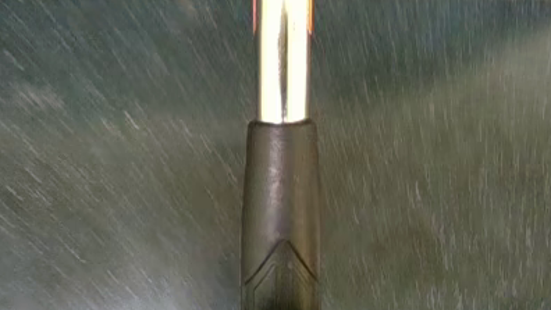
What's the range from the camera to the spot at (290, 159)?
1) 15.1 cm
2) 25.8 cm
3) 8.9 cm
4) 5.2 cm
3
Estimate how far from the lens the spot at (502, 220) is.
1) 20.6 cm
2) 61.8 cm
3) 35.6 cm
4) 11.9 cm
1
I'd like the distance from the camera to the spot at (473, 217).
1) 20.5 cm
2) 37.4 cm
1
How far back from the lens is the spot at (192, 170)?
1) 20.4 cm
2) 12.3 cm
1
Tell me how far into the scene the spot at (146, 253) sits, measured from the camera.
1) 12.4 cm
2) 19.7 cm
2
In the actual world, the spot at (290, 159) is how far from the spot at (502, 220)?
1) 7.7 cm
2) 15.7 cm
2
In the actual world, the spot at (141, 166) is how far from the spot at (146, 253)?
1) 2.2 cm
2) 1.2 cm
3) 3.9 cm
3
